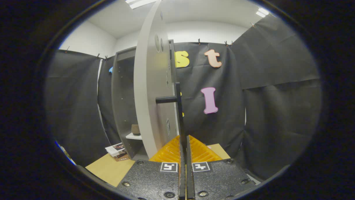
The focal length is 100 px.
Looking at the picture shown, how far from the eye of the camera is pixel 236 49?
0.902 m

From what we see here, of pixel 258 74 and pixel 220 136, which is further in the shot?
pixel 220 136

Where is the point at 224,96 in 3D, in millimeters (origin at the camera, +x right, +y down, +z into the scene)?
(543, -51, 1004)

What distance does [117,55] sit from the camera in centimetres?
49.0

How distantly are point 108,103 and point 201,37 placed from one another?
65.86 inches

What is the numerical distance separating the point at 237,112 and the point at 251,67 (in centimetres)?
61.8

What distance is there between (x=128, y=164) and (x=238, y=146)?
1.331 metres

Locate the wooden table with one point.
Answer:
[108, 168]

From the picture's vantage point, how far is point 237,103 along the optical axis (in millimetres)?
975

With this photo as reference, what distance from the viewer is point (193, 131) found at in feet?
3.312

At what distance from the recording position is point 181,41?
1.206 metres

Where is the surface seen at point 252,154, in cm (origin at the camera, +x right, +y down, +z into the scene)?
(88.7, 73.4, 66.8)

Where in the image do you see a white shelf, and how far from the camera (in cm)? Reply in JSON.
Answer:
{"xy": [132, 136], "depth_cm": 50.0}

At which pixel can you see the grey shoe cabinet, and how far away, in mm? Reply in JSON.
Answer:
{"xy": [118, 90], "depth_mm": 528}

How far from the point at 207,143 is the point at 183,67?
42.52 inches

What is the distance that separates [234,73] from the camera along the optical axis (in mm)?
986

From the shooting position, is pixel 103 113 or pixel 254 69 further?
pixel 103 113

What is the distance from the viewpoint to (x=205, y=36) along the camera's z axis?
115.1 cm

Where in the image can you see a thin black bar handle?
[178,104]

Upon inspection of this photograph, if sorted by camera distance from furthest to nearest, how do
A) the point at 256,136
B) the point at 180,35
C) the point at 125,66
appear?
the point at 180,35 → the point at 256,136 → the point at 125,66

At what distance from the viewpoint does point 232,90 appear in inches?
38.94
